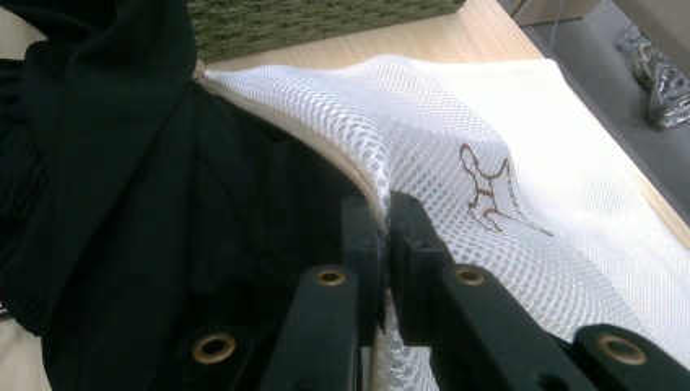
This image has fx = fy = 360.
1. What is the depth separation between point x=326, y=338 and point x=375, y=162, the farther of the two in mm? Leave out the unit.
60
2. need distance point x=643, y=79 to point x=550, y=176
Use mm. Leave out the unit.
1427
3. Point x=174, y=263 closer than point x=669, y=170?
Yes.
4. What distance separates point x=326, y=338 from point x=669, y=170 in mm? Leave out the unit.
1568
